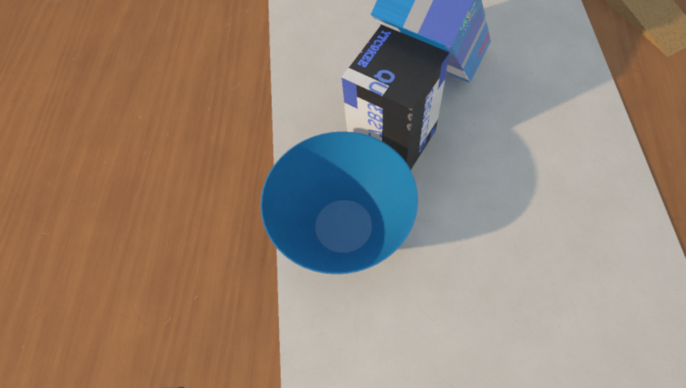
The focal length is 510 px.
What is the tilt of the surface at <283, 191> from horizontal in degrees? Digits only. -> 60
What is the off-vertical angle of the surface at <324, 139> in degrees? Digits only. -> 19
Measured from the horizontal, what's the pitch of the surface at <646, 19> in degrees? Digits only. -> 11
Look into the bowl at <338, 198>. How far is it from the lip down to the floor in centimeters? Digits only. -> 5.2
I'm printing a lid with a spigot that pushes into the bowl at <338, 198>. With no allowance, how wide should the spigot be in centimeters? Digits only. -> 10.9
